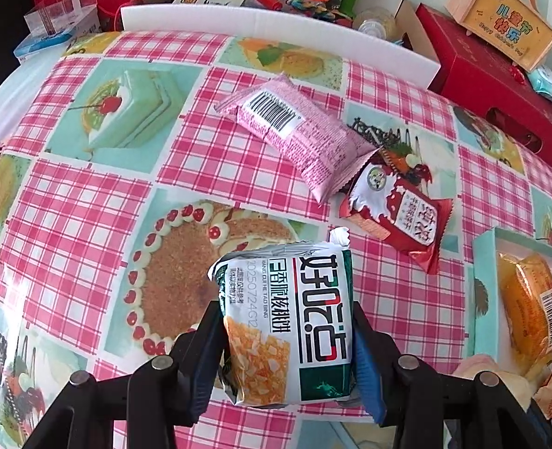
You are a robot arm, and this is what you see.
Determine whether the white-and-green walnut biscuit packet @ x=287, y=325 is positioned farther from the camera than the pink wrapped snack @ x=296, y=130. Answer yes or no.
no

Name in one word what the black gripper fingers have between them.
packet

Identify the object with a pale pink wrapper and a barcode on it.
a snack packet

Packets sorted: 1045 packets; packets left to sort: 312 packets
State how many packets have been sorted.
1045 packets

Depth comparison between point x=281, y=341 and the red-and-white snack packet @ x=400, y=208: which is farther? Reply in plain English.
Looks like the red-and-white snack packet @ x=400, y=208.

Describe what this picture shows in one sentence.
A black gripper holds a snack packet above a table with a pink checked, food-patterned cloth, with other packets and containers around it.

